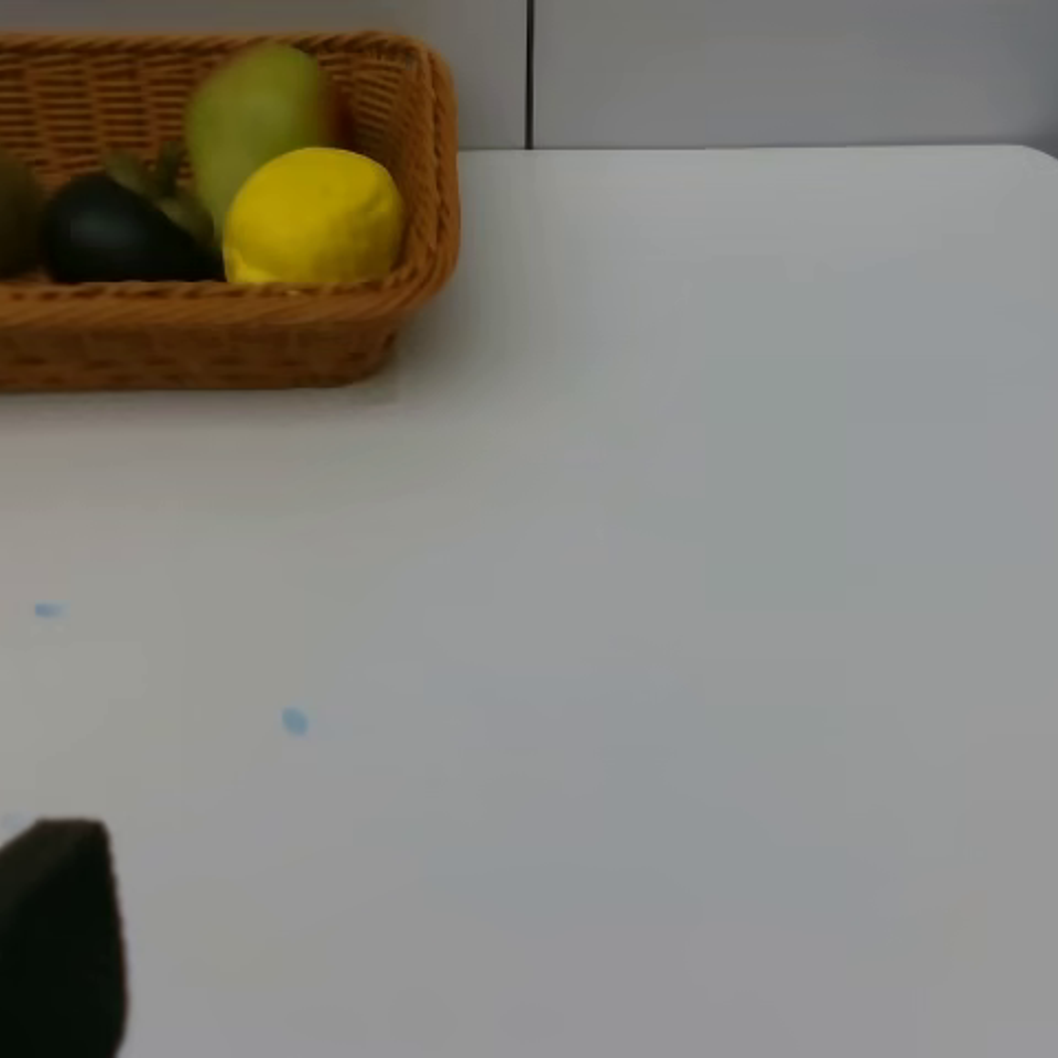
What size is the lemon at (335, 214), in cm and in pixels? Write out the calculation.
True size ≈ 6.8 cm
Endpoints: (228, 214), (404, 214)
Size in the image = 404 - 228 = 176 px
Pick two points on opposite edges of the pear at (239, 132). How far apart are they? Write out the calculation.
True size ≈ 7.0 cm
Endpoints: (192, 171), (321, 68)
Size in the image = √((321 - 192)² + (171 - 68)²) = 165 px
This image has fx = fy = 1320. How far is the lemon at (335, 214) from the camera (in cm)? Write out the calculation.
Depth = focal length × true size / size in the image = 1320 × 6.8 / 176 = 51.0 cm
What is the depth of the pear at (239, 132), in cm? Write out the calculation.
Depth = focal length × true size / size in the image = 1320 × 7.0 / 165 = 56.0 cm
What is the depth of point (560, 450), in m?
0.526
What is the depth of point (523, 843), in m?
0.406
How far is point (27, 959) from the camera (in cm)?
10.1
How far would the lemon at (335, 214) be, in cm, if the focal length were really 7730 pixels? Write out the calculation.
Depth = focal length × true size / size in the image = 7730 × 6.8 / 176 = 298.7 cm
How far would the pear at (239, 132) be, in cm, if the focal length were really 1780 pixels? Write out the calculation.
Depth = focal length × true size / size in the image = 1780 × 7.0 / 165 = 75.5 cm
